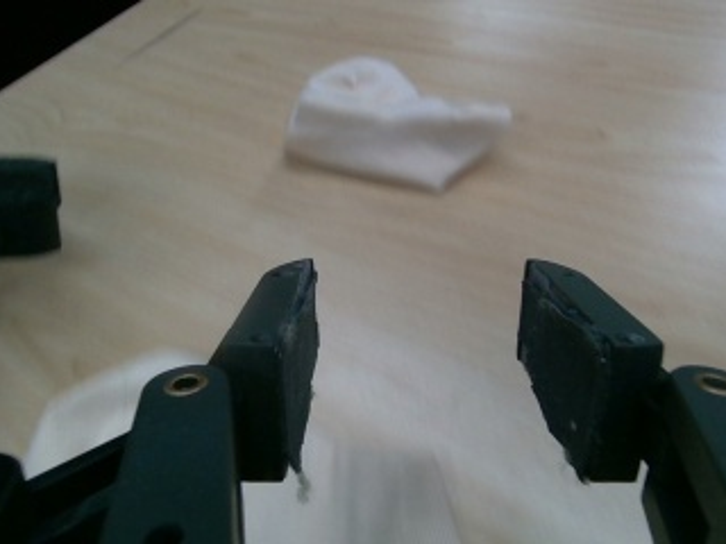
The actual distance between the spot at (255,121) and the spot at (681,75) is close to 24.5 centimetres.
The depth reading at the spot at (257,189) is 26.7 centimetres.
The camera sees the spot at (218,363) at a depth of 7.3 centimetres.
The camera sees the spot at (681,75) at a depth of 26.2 centimetres.
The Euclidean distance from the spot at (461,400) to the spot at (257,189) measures 15.7 centimetres.
